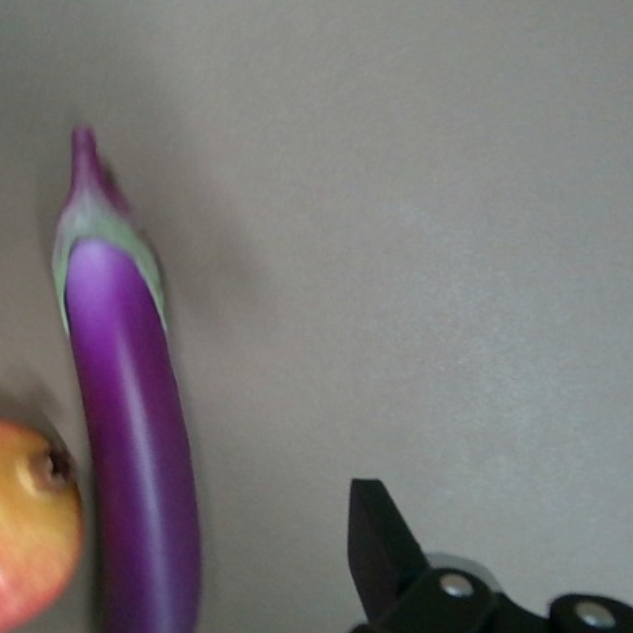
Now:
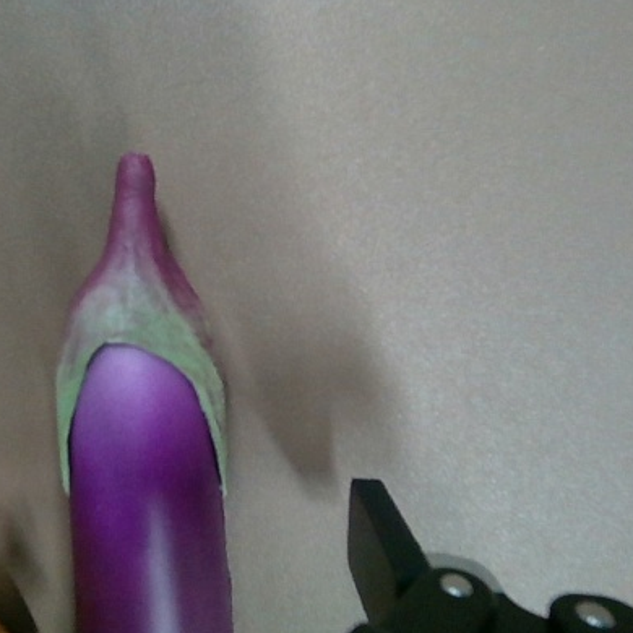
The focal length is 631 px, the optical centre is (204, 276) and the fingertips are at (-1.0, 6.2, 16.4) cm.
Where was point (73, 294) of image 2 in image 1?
[56, 213]
